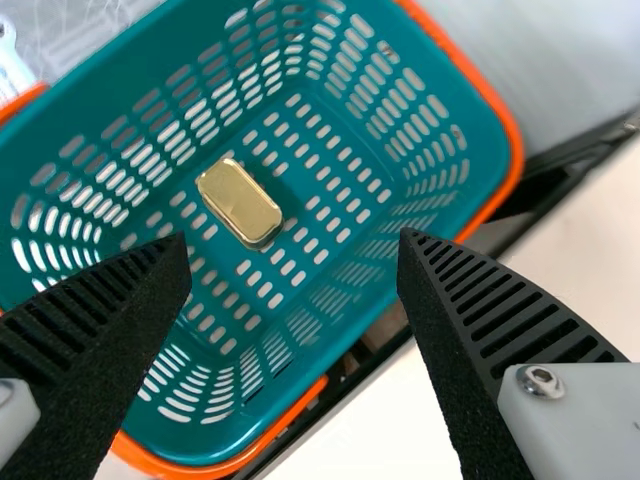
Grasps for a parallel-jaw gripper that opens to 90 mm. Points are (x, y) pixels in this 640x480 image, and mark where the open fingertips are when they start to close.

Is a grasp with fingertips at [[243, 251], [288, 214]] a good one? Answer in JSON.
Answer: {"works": true}

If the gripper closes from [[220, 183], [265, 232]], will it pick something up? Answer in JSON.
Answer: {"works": false, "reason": "too_narrow"}

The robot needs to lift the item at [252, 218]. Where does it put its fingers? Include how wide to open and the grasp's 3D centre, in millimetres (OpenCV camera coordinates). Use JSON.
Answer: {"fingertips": [[217, 229], [267, 186]], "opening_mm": 75, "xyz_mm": [-87, -29, 442]}

